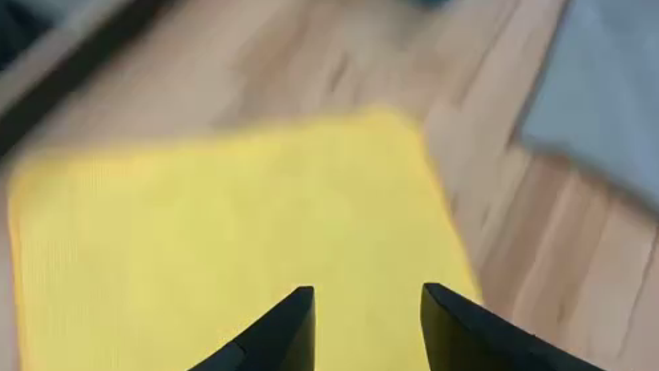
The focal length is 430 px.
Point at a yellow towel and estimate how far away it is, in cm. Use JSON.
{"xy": [170, 236], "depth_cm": 29.3}
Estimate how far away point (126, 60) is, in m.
0.330
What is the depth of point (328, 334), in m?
0.291
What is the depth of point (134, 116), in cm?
31.6
